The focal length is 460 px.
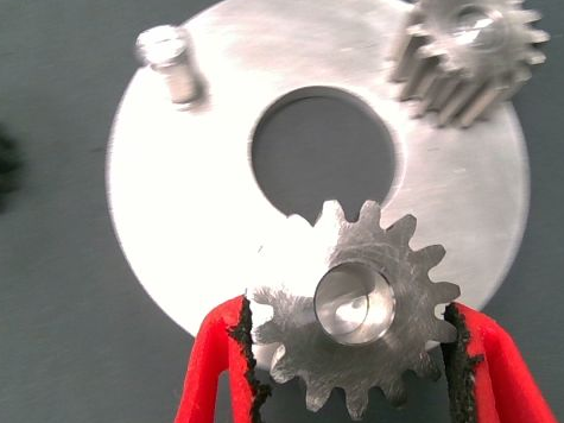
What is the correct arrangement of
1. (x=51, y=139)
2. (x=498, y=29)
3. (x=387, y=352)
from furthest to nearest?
(x=51, y=139) → (x=498, y=29) → (x=387, y=352)

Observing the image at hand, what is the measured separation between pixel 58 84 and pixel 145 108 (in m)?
0.034

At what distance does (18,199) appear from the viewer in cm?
14.9

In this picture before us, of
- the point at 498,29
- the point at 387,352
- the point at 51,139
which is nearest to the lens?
the point at 387,352

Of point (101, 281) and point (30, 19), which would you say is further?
point (30, 19)

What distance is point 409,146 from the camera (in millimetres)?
149

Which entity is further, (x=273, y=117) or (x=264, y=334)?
(x=273, y=117)

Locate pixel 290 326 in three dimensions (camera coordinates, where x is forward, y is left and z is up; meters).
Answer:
(0.084, -0.002, -0.021)

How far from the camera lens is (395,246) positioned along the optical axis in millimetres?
87

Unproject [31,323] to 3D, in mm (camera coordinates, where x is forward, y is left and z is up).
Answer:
(139, 74, -33)

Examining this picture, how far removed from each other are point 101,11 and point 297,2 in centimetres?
7.0

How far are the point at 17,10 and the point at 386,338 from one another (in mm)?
168

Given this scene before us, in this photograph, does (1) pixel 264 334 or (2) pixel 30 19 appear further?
(2) pixel 30 19

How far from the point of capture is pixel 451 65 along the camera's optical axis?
12.6 cm

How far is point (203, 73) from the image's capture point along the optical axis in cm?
15.4

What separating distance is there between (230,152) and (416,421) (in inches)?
3.89

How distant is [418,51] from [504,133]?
4.3cm

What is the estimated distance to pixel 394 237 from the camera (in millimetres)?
88

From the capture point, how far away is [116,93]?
158 mm

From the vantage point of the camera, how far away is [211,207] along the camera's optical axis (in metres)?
0.143

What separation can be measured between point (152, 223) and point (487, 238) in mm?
104

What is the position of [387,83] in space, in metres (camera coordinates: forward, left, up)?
(0.154, -0.036, 0.043)

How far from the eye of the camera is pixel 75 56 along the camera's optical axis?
6.34 inches
